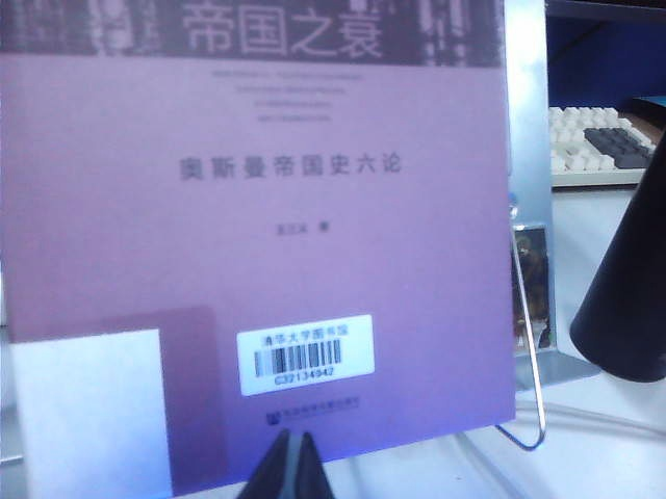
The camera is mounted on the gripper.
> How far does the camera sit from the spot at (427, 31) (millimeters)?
about 142 mm
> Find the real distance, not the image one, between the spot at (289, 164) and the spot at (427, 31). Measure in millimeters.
about 58 mm
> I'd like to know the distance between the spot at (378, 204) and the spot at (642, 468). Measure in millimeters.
about 222 mm
